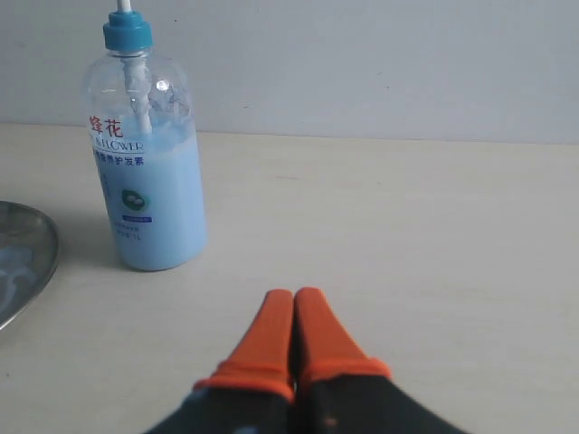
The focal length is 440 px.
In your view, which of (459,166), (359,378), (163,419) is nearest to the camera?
(359,378)

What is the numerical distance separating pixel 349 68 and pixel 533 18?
23.8 centimetres

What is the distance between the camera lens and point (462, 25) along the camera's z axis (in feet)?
1.928

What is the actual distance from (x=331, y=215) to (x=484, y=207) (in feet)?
0.591

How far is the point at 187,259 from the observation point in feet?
1.412

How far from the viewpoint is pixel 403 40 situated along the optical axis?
1.984 ft

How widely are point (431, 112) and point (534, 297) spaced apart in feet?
1.117

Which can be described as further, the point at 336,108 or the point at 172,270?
the point at 336,108

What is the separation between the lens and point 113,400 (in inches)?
12.14

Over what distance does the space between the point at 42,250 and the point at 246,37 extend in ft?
1.241

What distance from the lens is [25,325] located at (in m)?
0.365

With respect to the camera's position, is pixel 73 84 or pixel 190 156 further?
pixel 73 84

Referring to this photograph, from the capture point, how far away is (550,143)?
0.672m

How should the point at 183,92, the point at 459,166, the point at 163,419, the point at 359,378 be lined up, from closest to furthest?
the point at 359,378
the point at 163,419
the point at 183,92
the point at 459,166

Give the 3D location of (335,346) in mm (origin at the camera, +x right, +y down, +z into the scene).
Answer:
(9, 28, 86)

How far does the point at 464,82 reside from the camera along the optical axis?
630 millimetres

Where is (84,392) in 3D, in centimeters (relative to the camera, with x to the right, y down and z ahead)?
(-14.1, 13.4, 31.3)

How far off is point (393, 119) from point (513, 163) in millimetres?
176

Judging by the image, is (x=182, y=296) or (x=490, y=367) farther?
(x=182, y=296)

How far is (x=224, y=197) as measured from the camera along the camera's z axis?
0.539m

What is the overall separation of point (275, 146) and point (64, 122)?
0.348 meters

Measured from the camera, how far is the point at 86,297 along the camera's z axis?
0.393 meters

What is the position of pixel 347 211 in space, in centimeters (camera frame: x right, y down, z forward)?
(6.9, 1.2, 51.4)
